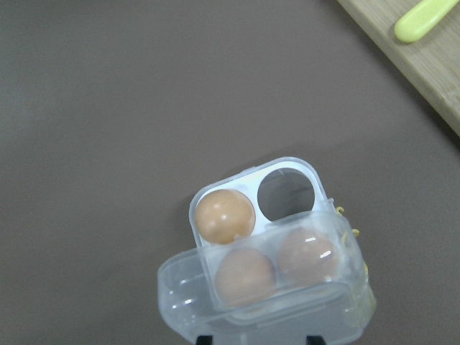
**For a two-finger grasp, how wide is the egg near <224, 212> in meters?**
Roughly 0.04 metres.

